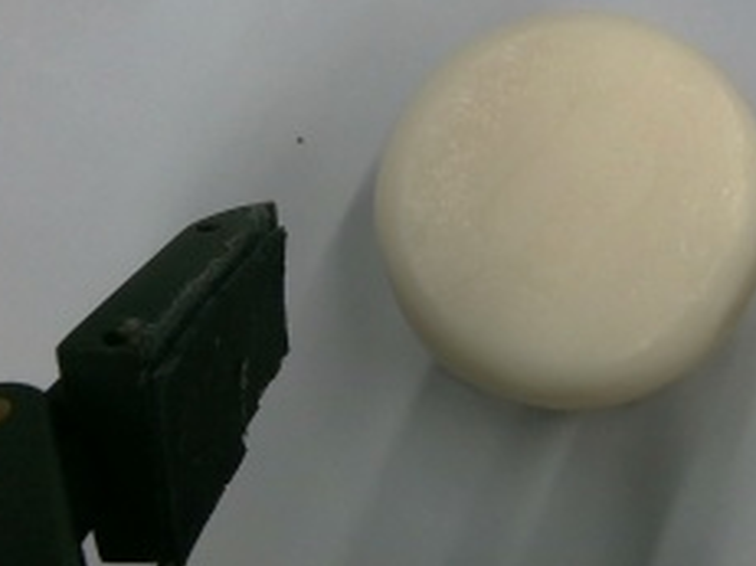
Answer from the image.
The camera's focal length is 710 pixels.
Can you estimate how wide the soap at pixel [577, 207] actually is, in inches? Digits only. 2.4
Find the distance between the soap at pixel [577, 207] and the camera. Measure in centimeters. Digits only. 10.9
